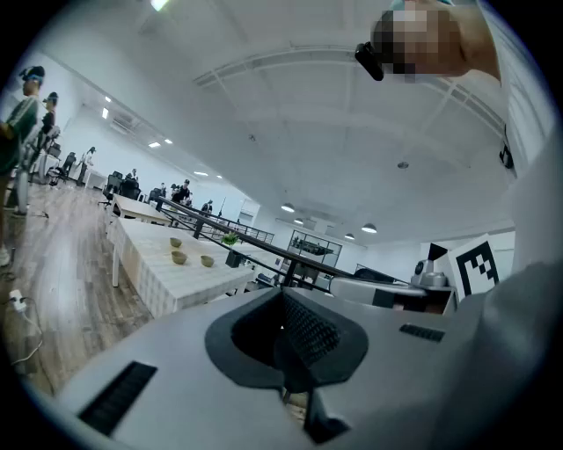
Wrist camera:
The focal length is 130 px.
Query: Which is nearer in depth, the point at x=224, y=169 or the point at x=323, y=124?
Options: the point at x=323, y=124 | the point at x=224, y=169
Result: the point at x=323, y=124
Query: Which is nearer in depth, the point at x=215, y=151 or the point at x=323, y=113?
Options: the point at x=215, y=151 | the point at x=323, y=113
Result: the point at x=323, y=113
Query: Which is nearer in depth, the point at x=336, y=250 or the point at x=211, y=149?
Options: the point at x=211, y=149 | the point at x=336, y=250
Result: the point at x=211, y=149
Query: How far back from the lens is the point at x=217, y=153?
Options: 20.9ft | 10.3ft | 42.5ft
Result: 10.3ft
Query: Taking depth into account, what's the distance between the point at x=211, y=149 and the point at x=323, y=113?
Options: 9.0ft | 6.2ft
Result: 9.0ft
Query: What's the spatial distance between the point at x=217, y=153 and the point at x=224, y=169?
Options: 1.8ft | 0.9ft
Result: 1.8ft
